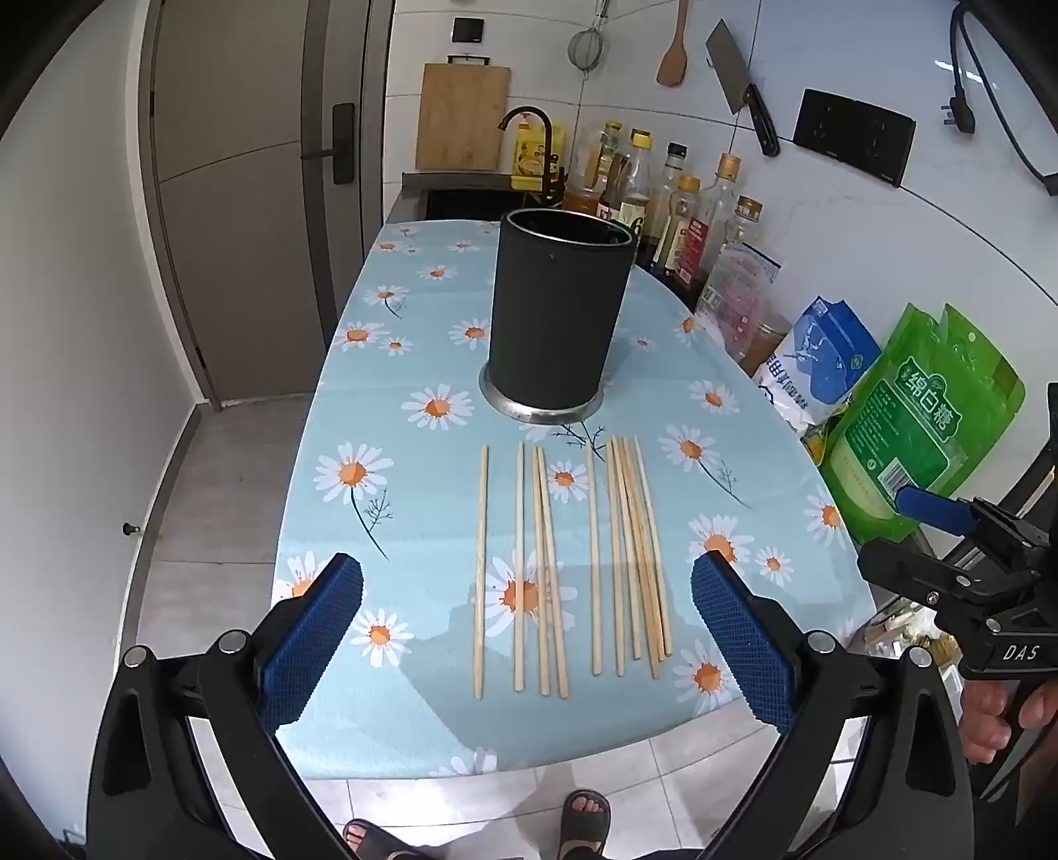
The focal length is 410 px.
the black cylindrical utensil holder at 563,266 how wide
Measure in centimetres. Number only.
10.0

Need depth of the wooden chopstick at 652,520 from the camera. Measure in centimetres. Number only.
29.8

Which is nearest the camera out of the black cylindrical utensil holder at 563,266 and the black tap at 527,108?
black cylindrical utensil holder

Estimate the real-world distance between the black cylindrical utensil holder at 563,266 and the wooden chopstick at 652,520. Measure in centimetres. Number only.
19.7

